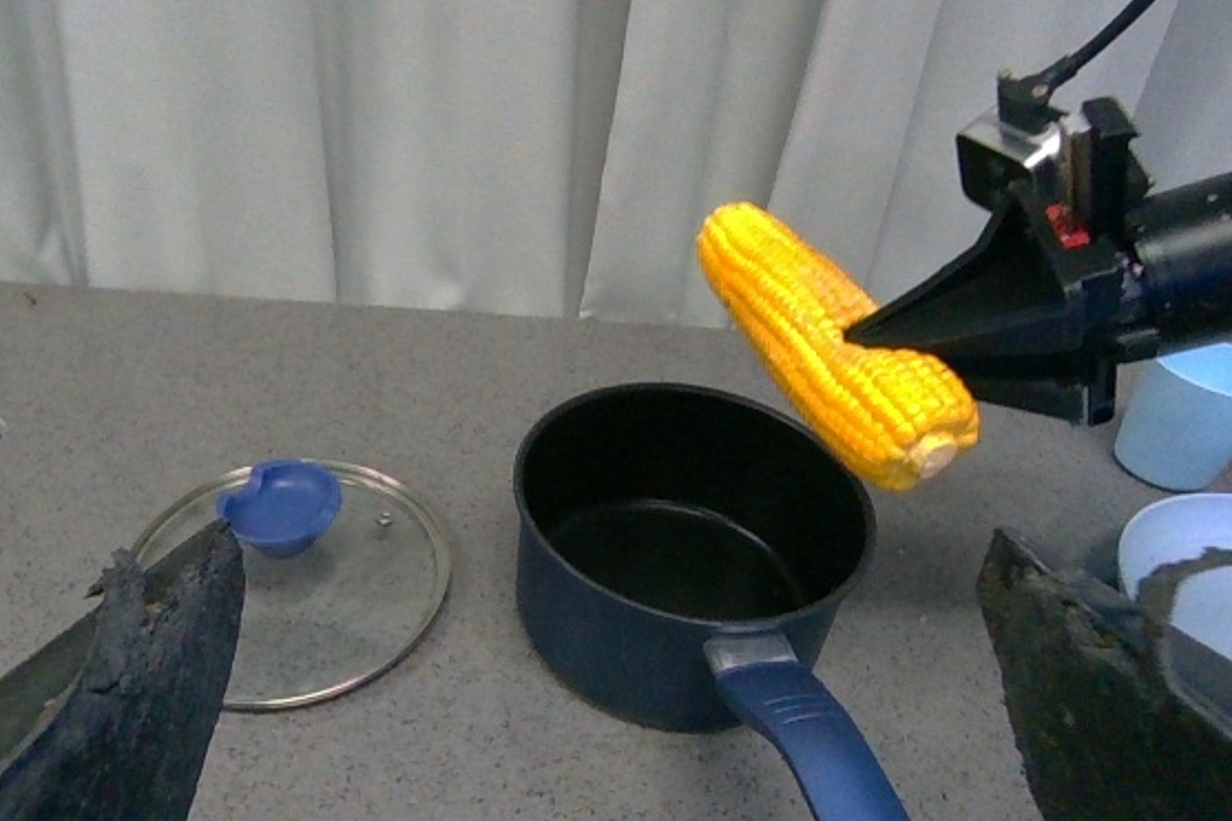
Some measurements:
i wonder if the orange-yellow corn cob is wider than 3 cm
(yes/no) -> yes
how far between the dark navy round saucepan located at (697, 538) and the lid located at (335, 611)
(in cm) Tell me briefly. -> About 20.4 cm.
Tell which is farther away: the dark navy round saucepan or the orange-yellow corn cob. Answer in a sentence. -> The dark navy round saucepan lies farther out.
